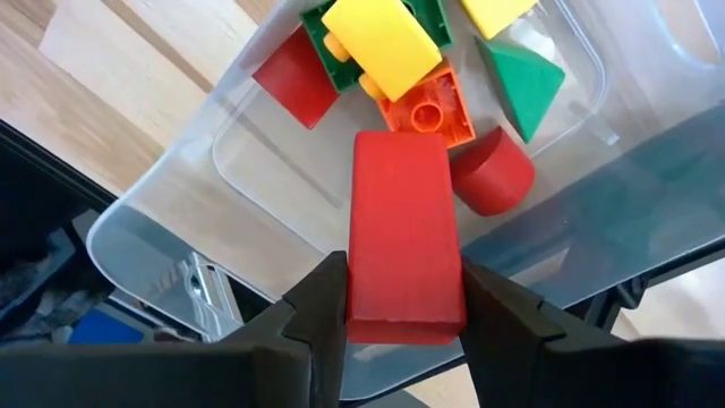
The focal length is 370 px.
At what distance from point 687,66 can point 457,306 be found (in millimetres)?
156

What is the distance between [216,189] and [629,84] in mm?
214

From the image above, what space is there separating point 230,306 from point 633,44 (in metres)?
0.258

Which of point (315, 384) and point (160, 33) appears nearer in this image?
point (315, 384)

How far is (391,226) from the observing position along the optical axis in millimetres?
98

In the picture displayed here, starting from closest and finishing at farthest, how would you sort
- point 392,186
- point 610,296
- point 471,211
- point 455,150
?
point 392,186, point 610,296, point 455,150, point 471,211

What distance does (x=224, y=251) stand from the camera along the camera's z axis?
243 mm

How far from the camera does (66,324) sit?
753 millimetres

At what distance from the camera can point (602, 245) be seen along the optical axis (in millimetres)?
158

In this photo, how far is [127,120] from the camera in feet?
0.627

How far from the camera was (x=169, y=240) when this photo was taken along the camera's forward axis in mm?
232

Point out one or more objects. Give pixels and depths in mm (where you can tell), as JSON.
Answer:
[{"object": "long red block", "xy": [404, 231], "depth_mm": 97}, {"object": "clear tray", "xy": [170, 215]}]

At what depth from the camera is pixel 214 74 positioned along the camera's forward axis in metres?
0.173

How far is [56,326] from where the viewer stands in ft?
2.404

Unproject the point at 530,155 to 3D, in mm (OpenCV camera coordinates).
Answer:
(83, -26, 185)

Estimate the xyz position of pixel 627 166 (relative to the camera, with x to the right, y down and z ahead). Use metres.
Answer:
(0.127, -0.020, 0.179)

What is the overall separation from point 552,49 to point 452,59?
42mm

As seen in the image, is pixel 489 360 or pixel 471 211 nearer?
pixel 489 360
